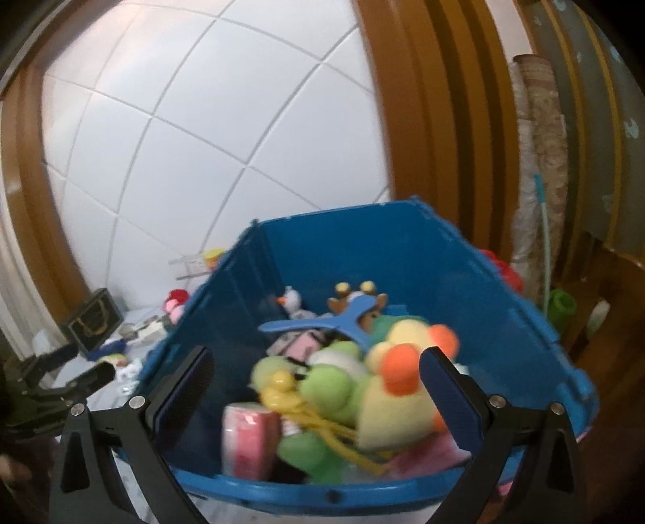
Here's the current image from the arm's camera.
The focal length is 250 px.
Guess how far point [499, 189] is from the lens. Use mm.
=> 632 mm
Find the distance between point [441, 233] and the camera. Use mm.
=> 379 mm
Point [499, 189] from point [177, 244], distance? Use mm.
=> 1163 mm
What distance separates point [177, 244] from the camera? Use mm.
=> 832 mm
Could you work out the distance between point [441, 233] and point [152, 127]? Use mm.
=> 928 mm
Give me the range from the camera to point [308, 112]. Use mm.
=> 649 mm
